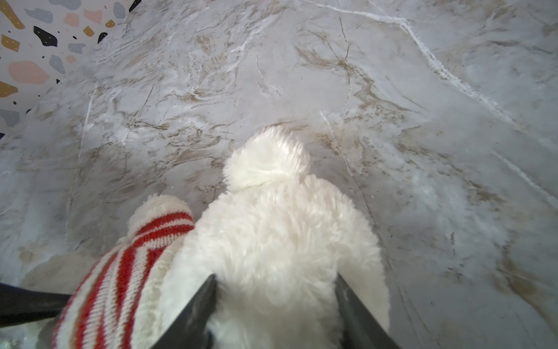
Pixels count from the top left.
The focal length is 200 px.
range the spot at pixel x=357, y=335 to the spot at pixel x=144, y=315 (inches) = 3.9
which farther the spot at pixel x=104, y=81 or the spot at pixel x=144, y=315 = spot at pixel x=104, y=81
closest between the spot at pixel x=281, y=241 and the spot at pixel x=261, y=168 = spot at pixel x=281, y=241
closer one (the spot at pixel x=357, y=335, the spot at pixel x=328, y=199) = spot at pixel x=357, y=335
